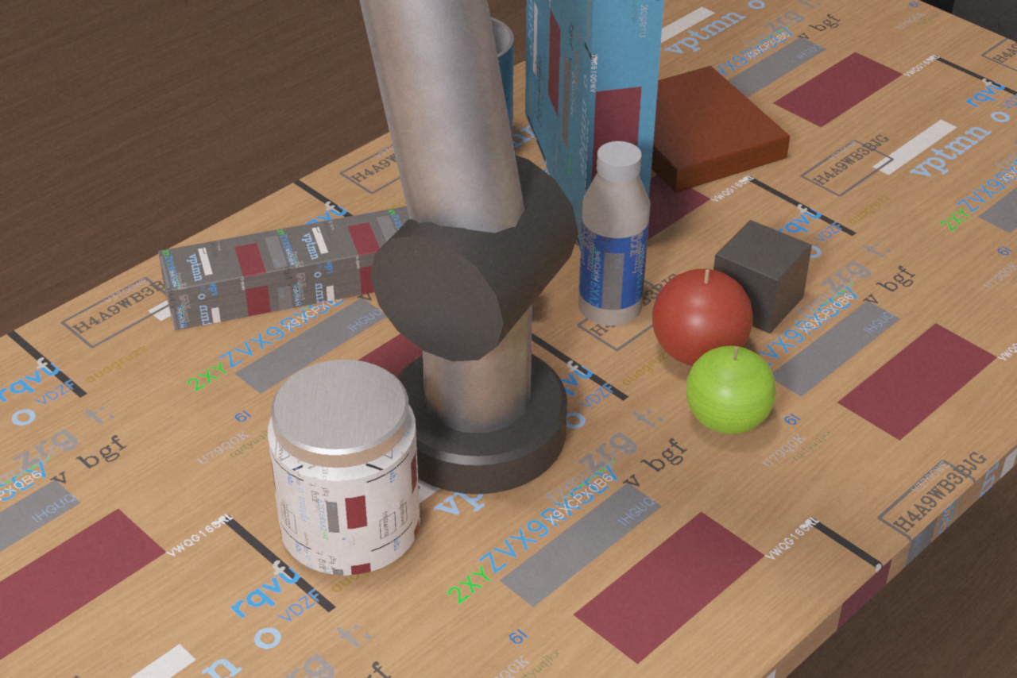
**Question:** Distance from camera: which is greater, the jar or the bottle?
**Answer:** the bottle

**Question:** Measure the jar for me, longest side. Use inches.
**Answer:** ~5.2 in

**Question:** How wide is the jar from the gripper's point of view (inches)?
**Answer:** ~3.4 in

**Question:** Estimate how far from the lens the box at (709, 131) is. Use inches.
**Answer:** ~52.7 in

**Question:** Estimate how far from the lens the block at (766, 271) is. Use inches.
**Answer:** ~45.6 in

